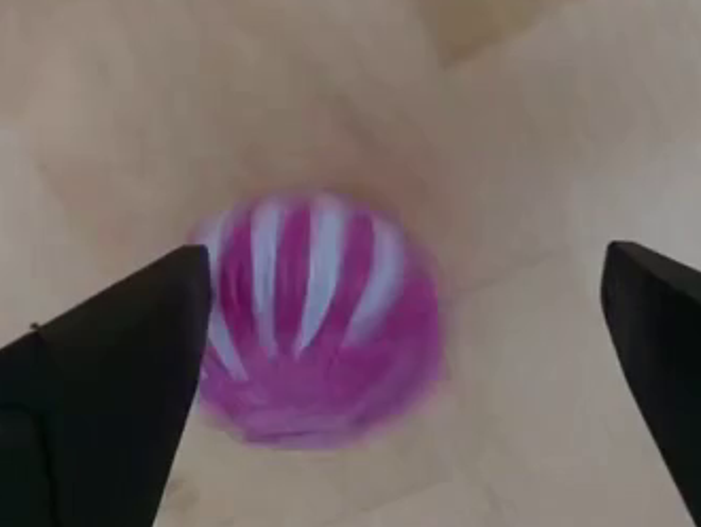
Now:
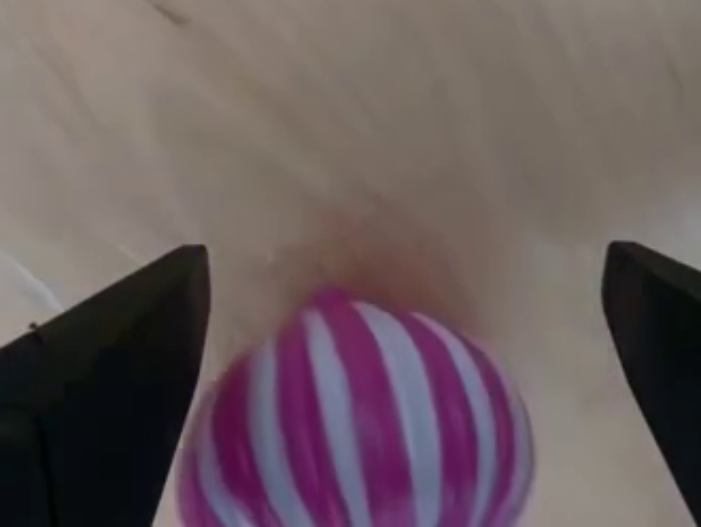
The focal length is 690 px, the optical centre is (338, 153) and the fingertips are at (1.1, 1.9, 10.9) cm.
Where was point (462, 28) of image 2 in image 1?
[568, 140]
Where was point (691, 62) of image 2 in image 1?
out of view
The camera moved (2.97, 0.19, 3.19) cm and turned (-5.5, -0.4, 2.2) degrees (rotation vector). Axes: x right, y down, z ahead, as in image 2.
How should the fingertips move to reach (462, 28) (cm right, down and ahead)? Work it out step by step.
Same point in image 1: (568, 140)
Lens distortion: small
Without the rotation = (568, 140) rotated by (5.5, 0.4, -2.2) degrees = (573, 64)
Disparity in x = 573 - 462 = 111 px
Pixels from centre = 573 - 338 = 235 px
Depth = (focal length · move right - pixels from centre · move ahead) / disparity = (690 · 2.97 - 235 · 3.19) / 111 = (2049.3 - 749.65) / 111 = 1299.65 / 111 = 11.7 cm
Right of the camera = (x - centre x) · depth / focal length = (462 - 338) · 11.7 / 690 = 2.1 cm
Down from the camera = (y - centre y) · depth / focal length = (28 - 153) · 11.7 / 690 = -2.1 cm
Offset = (right, down, depth) - fingertips = (2.1, -2.1, 11.7) - (1.1, 1.9, 10.9) = (1.0, -4.0, 0.8) cm
Between the fingers? no
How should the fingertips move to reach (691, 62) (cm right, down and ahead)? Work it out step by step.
Same point in image 1: out of view, so can't triangulate
Depth ≈ 10.9 cm
Right of the camera = (x - centre x) · depth / focal length = (691 - 338) · 10.9 / 690 = 5.6 cm
Down from the camera = (y - centre y) · depth / focal length = (62 - 153) · 10.9 / 690 = -1.4 cm
Offset = (right, down, depth) - fingertips = (5.6, -1.4, 10.9) - (1.1, 1.9, 10.9) = (4.5, -3.3, 0.0) cm
Between the fingers? no
